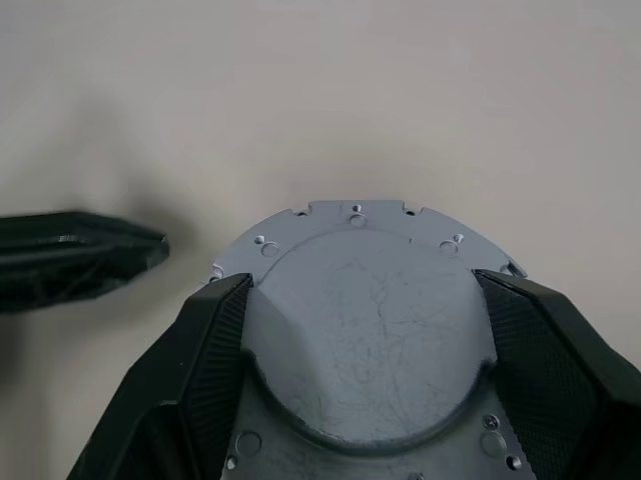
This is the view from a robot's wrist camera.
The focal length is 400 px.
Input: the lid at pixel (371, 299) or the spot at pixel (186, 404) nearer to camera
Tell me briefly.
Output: It looks like the spot at pixel (186, 404) is nearer.
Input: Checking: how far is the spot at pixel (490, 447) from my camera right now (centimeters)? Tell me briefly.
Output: Approximately 7.6 cm.
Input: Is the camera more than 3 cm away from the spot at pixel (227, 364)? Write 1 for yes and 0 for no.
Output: 1
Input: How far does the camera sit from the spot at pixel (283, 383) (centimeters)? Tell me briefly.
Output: About 8.2 cm.
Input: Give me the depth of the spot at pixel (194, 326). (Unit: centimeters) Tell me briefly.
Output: About 7.0 cm from the camera.
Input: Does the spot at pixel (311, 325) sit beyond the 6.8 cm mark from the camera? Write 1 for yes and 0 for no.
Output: 1
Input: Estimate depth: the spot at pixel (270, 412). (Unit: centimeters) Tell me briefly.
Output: 8.1 cm from the camera.
